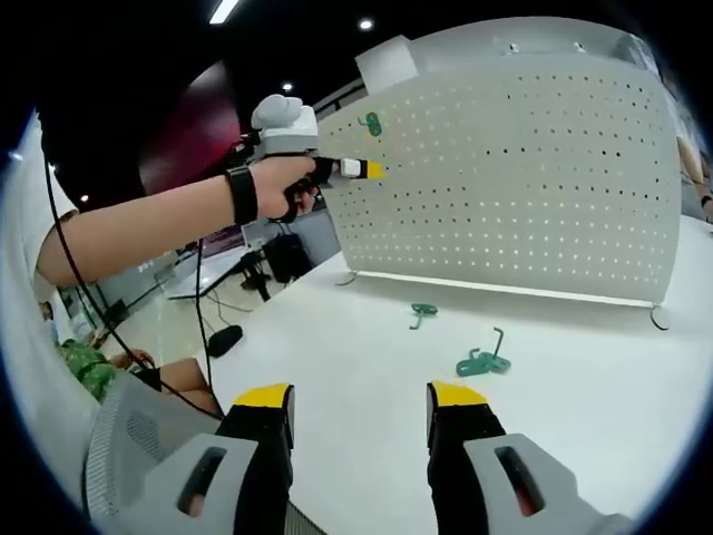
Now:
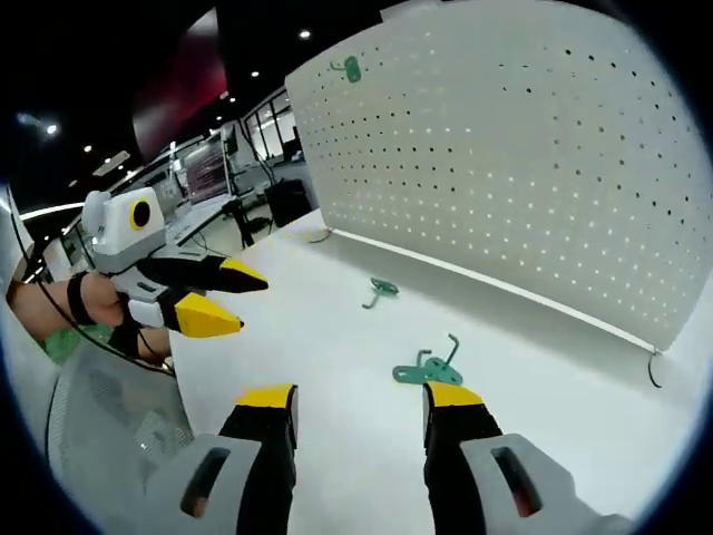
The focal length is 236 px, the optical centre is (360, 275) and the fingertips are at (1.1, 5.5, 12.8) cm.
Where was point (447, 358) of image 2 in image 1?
[495, 349]
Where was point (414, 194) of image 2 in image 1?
[436, 229]
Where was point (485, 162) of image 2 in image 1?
[494, 193]
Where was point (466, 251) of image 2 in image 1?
[485, 269]
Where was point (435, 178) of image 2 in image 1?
[453, 213]
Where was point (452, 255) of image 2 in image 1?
[474, 275]
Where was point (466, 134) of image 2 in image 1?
[478, 173]
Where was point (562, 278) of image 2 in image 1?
[564, 271]
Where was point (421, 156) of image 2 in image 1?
[440, 196]
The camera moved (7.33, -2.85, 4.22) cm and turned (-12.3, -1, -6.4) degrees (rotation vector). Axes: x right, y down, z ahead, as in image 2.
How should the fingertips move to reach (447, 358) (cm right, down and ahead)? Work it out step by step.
Match in image 1: (495, 349)
Lens distortion: too large to triangulate
Depth by eye ~ 22.8 cm
Right of the camera ~ 9.3 cm
Down from the camera ~ 8.8 cm
Offset = (right, down, depth) - fingertips = (9.3, 8.8, 22.8) - (1.1, 5.5, 12.8) = (8.2, 3.3, 10.0) cm
Would closing now pinch that exact spot? no
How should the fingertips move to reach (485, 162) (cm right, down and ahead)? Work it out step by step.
Match in image 1: (494, 193)
Lens distortion: too large to triangulate
Depth by eye ~ 21.6 cm
Right of the camera ~ 14.0 cm
Down from the camera ~ -12.8 cm
Offset = (right, down, depth) - fingertips = (14.0, -12.8, 21.6) - (1.1, 5.5, 12.8) = (12.9, -18.3, 8.8) cm
Would closing now pinch that exact spot? no
